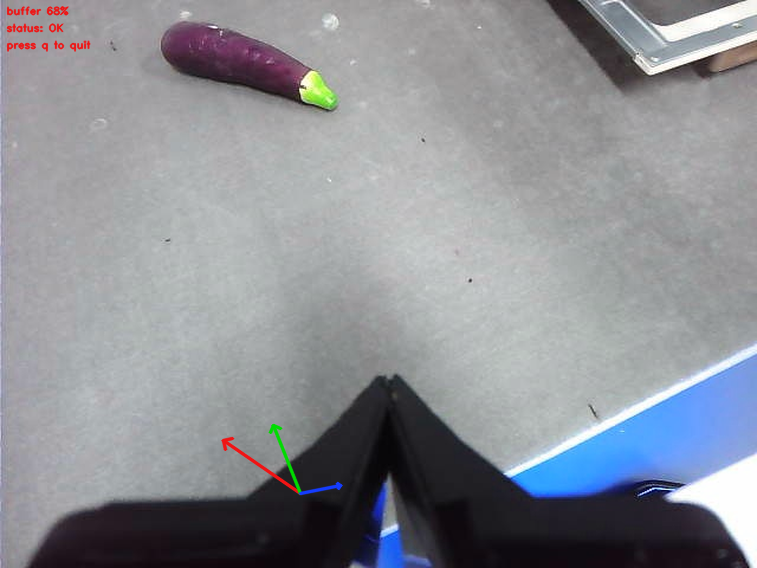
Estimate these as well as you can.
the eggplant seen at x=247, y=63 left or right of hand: left
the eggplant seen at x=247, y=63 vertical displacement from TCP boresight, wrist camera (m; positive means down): -0.087
